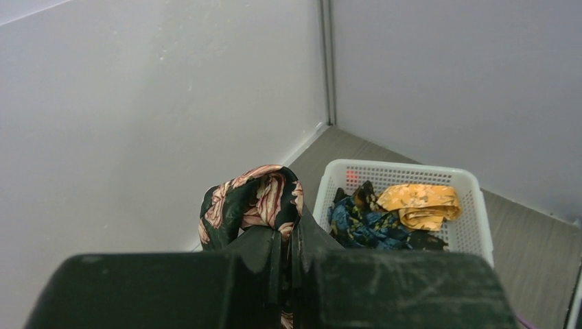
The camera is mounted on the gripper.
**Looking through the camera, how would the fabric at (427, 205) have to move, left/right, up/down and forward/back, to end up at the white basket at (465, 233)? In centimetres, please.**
6.7 right / 5.7 down / 4.0 back

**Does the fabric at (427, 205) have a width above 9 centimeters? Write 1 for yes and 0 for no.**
1

